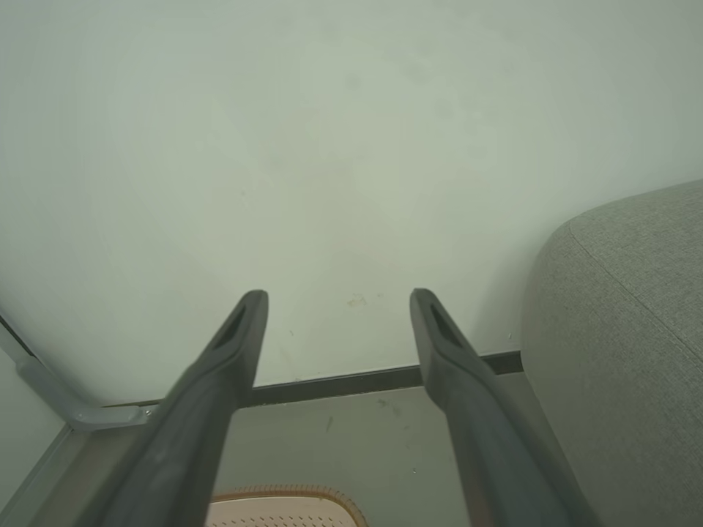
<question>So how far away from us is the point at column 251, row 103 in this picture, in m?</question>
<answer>0.447m</answer>
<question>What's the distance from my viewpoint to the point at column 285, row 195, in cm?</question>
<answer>49.9cm</answer>
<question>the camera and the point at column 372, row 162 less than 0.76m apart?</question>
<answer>Yes</answer>
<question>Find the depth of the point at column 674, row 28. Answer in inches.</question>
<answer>14.5in</answer>
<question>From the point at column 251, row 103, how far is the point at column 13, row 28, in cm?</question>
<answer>29.3cm</answer>
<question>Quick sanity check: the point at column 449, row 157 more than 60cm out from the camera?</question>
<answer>No</answer>
